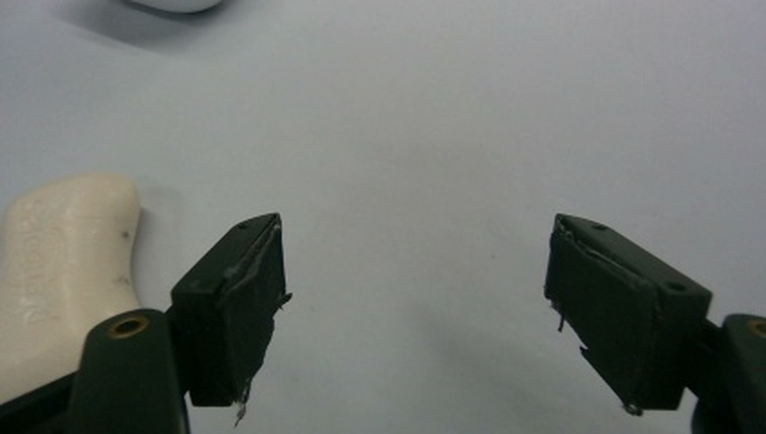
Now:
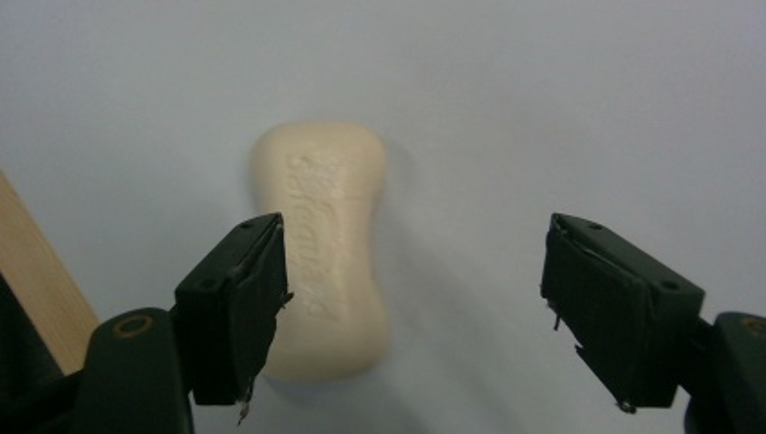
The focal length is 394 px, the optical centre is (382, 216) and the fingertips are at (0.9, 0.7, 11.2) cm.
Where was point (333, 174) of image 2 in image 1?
[63, 203]
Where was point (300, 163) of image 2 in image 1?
[33, 206]
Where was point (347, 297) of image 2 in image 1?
[72, 295]
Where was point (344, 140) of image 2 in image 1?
[82, 179]
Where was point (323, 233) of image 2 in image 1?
[50, 252]
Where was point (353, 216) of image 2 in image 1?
[85, 231]
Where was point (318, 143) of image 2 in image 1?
[54, 188]
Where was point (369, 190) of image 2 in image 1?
[108, 211]
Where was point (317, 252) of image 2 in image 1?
[42, 268]
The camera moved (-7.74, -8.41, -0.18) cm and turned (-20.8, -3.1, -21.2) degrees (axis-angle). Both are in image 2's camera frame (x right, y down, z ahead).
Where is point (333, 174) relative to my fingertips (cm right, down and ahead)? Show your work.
In image 1: (63, 203)
Lens distortion: small
Without the rotation = (63, 203) rotated by (20.8, 3.1, 21.2) degrees = (111, -69)
Disparity in y = -69 - 174 = -243 px
Pixels from centre = -69 - 216 = -285 px
Depth = (focal length * move down - pixels from centre * move ahead) / disparity = (394 * (-8.41) - (-285) * (-0.18)) / (-243) = (-3313.54 - 51.3) / (-243) = -3364.84 / (-243) = 13.8 cm
Right of the camera = (x - centre x) * depth / focal length = (333 - 382) * 13.8 / 394 = -1.7 cm
Down from the camera = (y - centre y) * depth / focal length = (174 - 216) * 13.8 / 394 = -1.5 cm
Offset = (right, down, depth) - fingertips = (-1.7, -1.5, 13.8) - (0.9, 0.7, 11.2) = (-2.6, -2.2, 2.6) cm
Would closing now pinch that exact spot? no
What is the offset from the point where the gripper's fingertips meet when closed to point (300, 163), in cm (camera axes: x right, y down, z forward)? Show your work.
In image 1: (33, 206)
Lens distortion: small
Without the rotation = (33, 206) rotated by (20.8, 3.1, 21.2) degrees = (80, -78)
Disparity in y = -78 - 163 = -241 px
Pixels from centre = -78 - 216 = -294 px
Depth = (focal length * move down - pixels from centre * move ahead) / disparity = (394 * (-8.41) - (-294) * (-0.18)) / (-241) = (-3313.54 - 52.92) / (-241) = -3366.46 / (-241) = 14.0 cm
Right of the camera = (x - centre x) * depth / focal length = (300 - 382) * 14.0 / 394 = -2.9 cm
Down from the camera = (y - centre y) * depth / focal length = (163 - 216) * 14.0 / 394 = -1.9 cm
Offset = (right, down, depth) - fingertips = (-2.9, -1.9, 14.0) - (0.9, 0.7, 11.2) = (-3.8, -2.6, 2.8) cm
Would closing now pinch that exact spot? no
